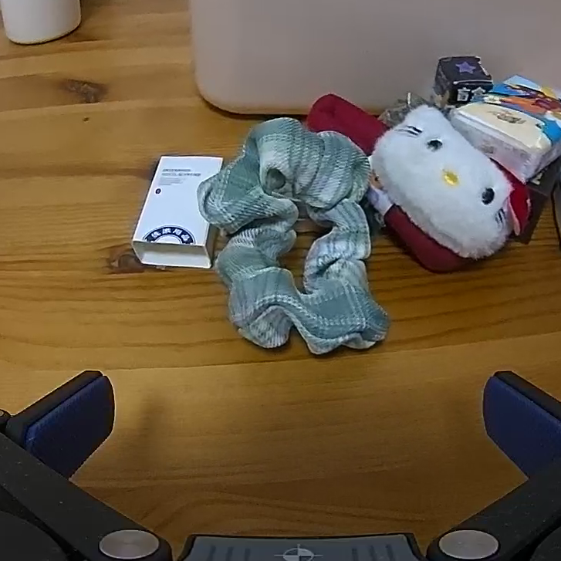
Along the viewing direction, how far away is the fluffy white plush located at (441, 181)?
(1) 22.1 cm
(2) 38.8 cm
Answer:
(1) 22.1 cm
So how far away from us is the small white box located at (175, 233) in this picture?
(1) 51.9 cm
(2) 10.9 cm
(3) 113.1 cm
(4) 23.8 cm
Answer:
(4) 23.8 cm
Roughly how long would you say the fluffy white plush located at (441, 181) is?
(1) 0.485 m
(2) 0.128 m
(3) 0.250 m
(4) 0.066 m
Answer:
(4) 0.066 m
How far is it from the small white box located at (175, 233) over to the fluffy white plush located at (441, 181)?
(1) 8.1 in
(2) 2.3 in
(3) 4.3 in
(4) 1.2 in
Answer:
(3) 4.3 in
